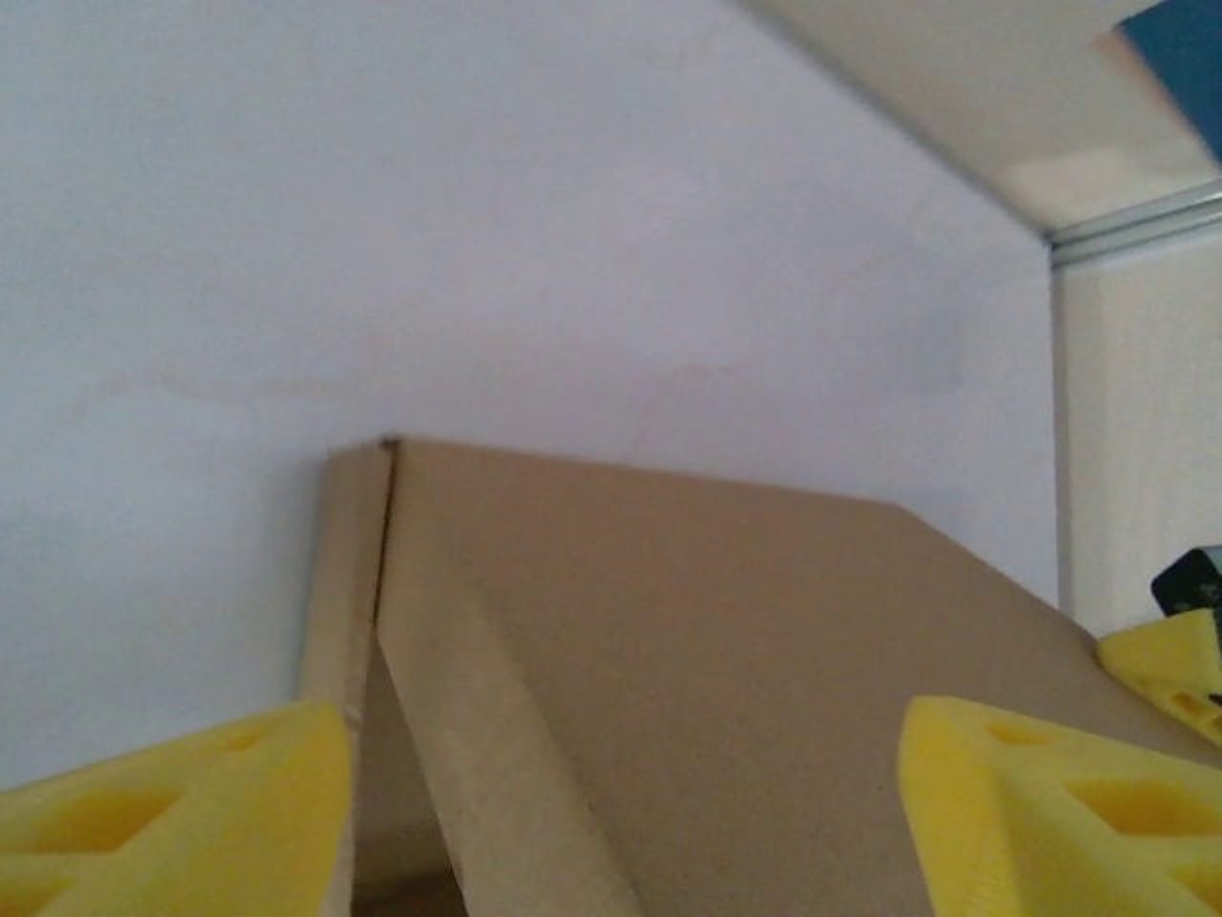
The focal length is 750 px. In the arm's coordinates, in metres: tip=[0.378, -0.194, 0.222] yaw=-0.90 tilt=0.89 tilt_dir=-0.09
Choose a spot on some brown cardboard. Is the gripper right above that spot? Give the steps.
Brown cardboard: at (722, 648)
Where the gripper would land: (229, 636)
Gap right in the image ≈ 0.092 m
Gap up in the image ≈ 0.000 m
Image right, in the arm's axes = (cos(yaw), sin(yaw)) = (cos(-0.90), sin(-0.90)) = (0.622, -0.783)
Image up, in the arm's axes = (-sin(yaw), cos(yaw)) = (0.783, 0.622)
Move = gap right · image right + gap up · image up = 0.092 · (0.622, -0.783) + 0.000 · (0.783, 0.622) = (0.057, -0.072) m
Goal = tip + move = (0.378, -0.194) + (0.057, -0.072) = (0.435, -0.266) m
Distance to move = √(0.057² + (-0.072)²) = 0.092 m
Lined up (within 0.02 m)? 0.092 ≥ 0.02, so no
